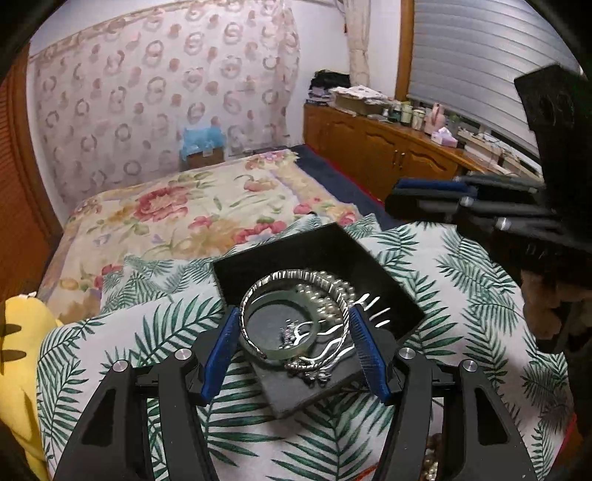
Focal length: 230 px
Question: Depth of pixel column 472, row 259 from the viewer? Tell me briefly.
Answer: Close to 275 mm.

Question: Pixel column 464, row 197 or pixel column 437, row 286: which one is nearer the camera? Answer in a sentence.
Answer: I'd say pixel column 464, row 197.

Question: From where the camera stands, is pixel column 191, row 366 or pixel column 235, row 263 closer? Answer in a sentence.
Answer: Pixel column 191, row 366 is the nearer one.

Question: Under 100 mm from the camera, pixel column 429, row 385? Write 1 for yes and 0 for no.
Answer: 1

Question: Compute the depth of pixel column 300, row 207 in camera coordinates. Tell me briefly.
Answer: Somewhere near 854 mm.

